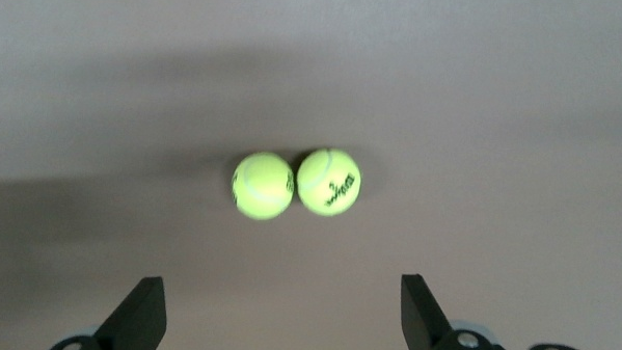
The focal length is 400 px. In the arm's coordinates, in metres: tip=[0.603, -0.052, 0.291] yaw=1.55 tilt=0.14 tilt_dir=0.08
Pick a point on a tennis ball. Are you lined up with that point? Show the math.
Tennis ball: pixel (329, 175)
Spot straight below the gripper: (293, 124)
Gap right in the image ≈ 0.036 m
Gap up in the image ≈ -0.039 m
Image right, in the arm's axes = (cos(yaw), sin(yaw)) = (cos(1.55), sin(1.55)) = (0.021, 1.000)
Image up, in the arm's axes = (-sin(yaw), cos(yaw)) = (-1.000, 0.021)
Move = gap right × image right + gap up × image up = 0.036 × (0.021, 1.000) + (-0.039) × (-1.000, 0.021) = (0.040, 0.035) m
Goal = tip + move = (0.603, -0.052) + (0.040, 0.035) = (0.643, -0.017) m
Length of the move = √(0.040² + 0.035²) = 0.053 m
Lined up (within 0.02 m)? 0.053 ≥ 0.02, so no
